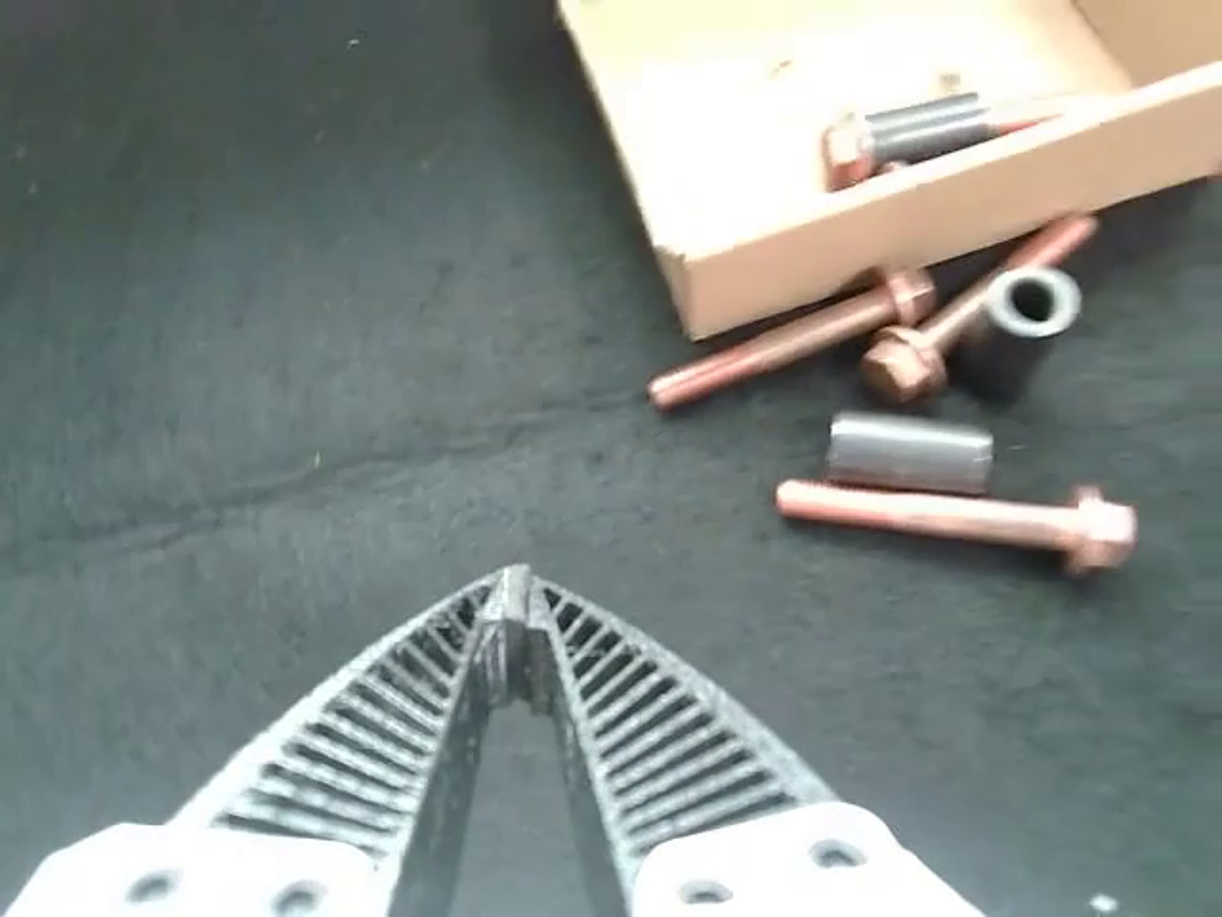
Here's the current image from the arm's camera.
1. What is the longest dimension of the dark sleeve at 909,451? (Unit: cm)
It measures roughly 3.6 centimetres.
2. What's the range from the camera to the grey sleeve at 1033,304? (Unit: cm)
It's roughly 19.8 centimetres from the lens.
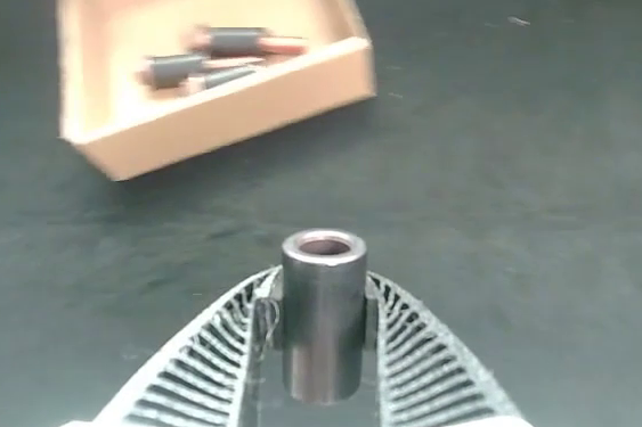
3. What's the range from the camera to the dark sleeve at 324,329? (Unit: cm)
It's roughly 11.8 centimetres from the lens.
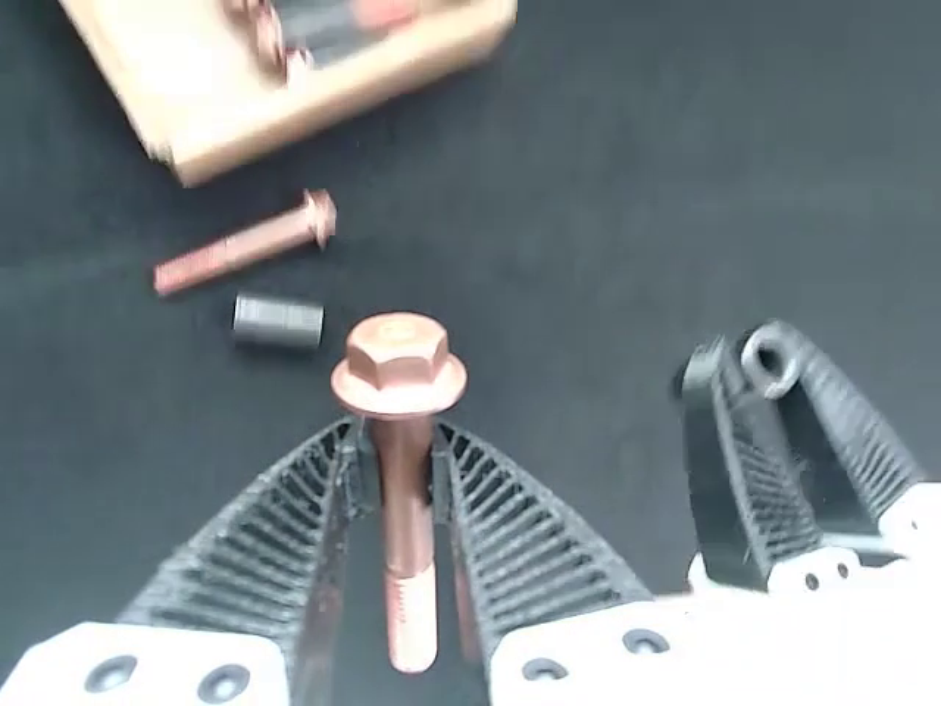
4. What's the range from the camera to the copper bolt at 397,500? (Unit: cm)
It's roughly 13.0 centimetres from the lens.
